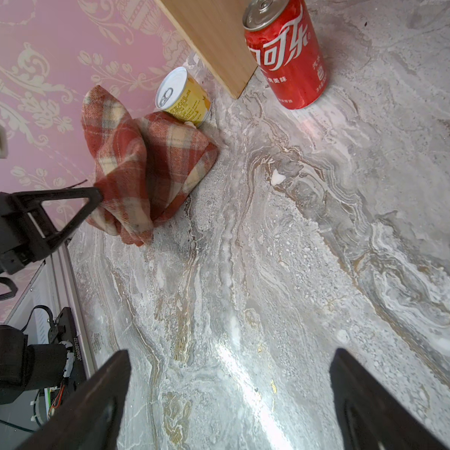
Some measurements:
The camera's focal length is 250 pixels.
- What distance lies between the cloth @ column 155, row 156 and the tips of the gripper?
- approx. 35.4 centimetres
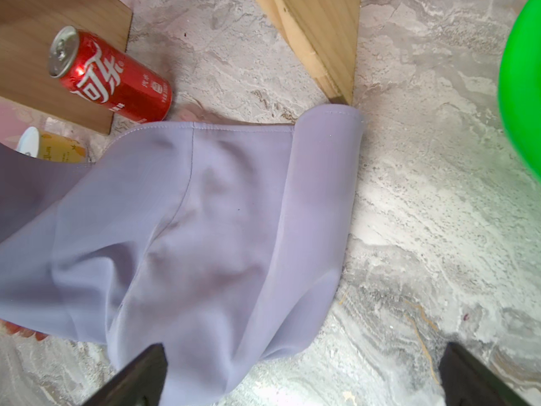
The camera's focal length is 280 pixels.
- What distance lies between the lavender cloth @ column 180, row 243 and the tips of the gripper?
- approx. 24.4 centimetres
